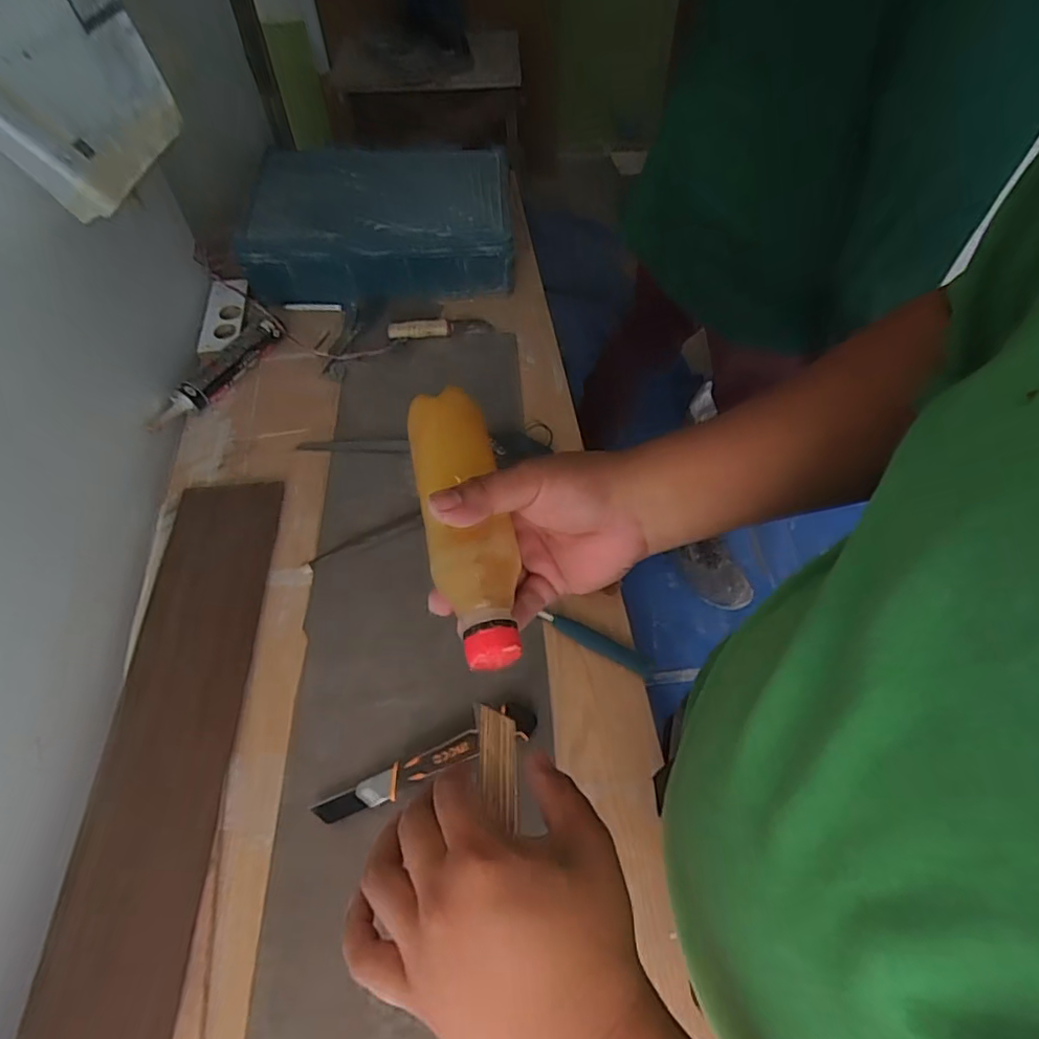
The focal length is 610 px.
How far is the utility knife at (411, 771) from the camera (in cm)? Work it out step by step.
Edge pixels: (314, 815), (535, 712)
Physical span parallel to the image plane ≈ 25.8 cm
Span in pixels = √((535 − 314)² + (815 − 712)²) = 244 px
Depth = focal length × physical span ÷ span in pixels = 610 × 25.8 ÷ 244 = 64.5 cm
